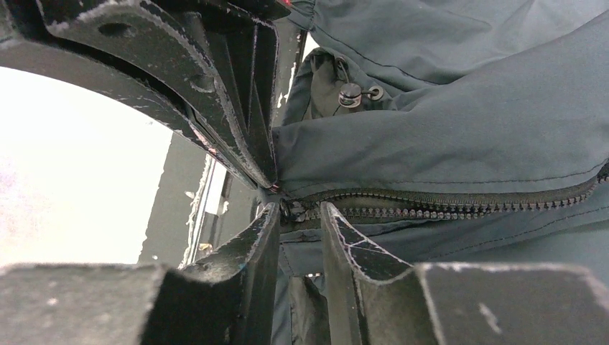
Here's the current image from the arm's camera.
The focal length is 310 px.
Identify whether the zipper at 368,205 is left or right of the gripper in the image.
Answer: Right.
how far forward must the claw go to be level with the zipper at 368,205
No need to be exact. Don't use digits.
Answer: One centimetre.
